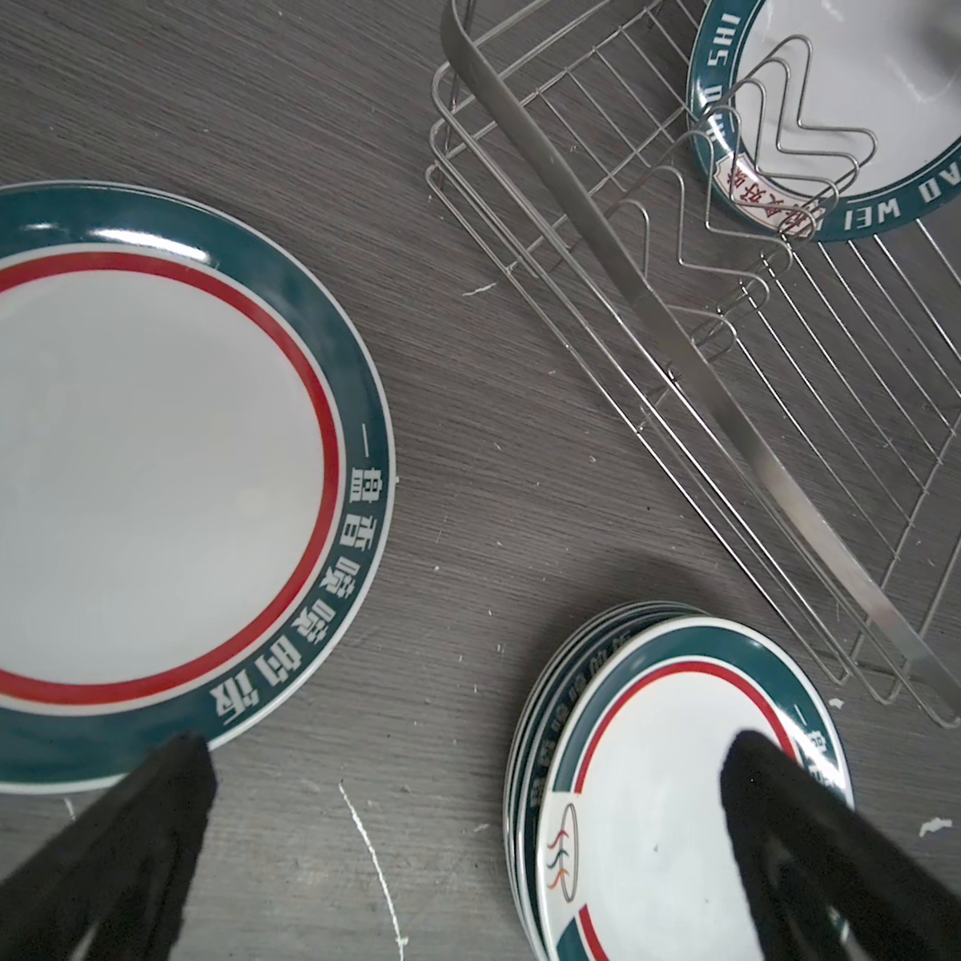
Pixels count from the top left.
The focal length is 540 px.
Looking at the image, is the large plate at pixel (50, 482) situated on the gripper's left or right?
left
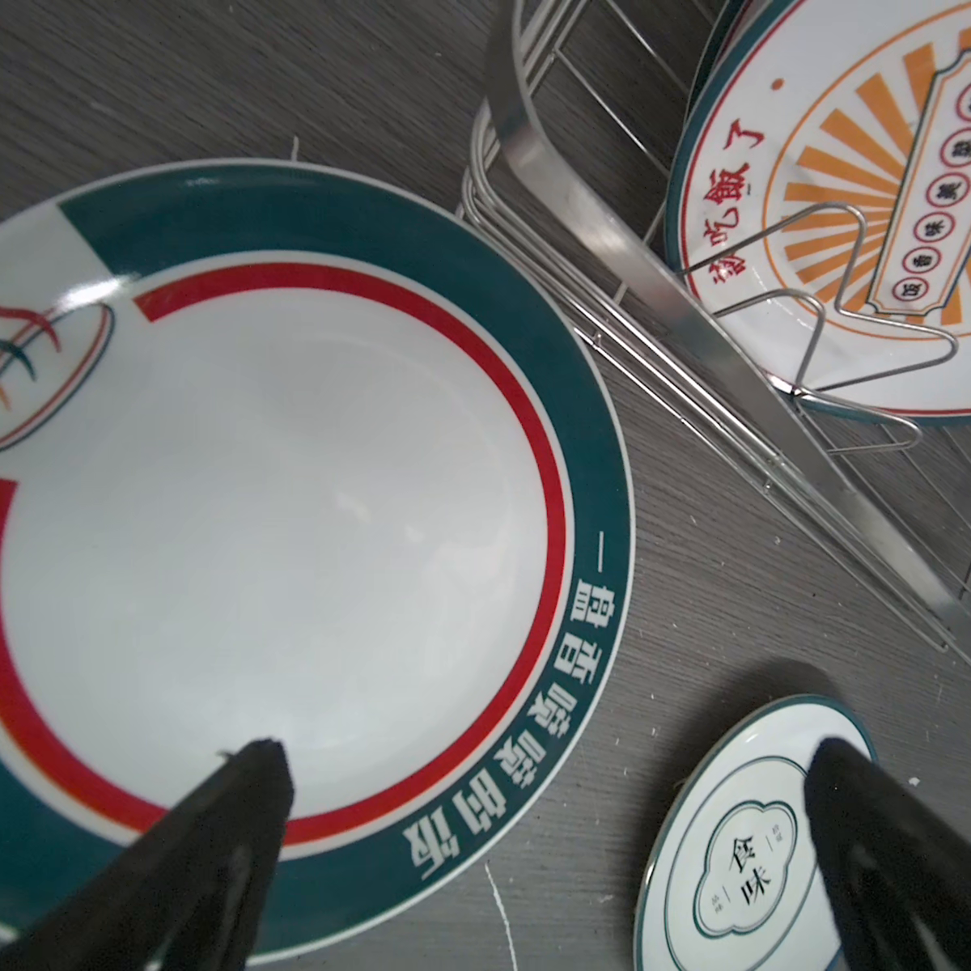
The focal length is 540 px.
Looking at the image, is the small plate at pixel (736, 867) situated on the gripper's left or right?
right
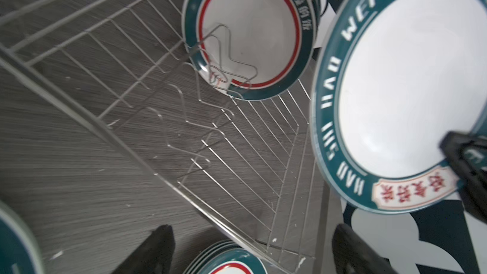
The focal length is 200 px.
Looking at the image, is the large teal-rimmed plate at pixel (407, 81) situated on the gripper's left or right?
right
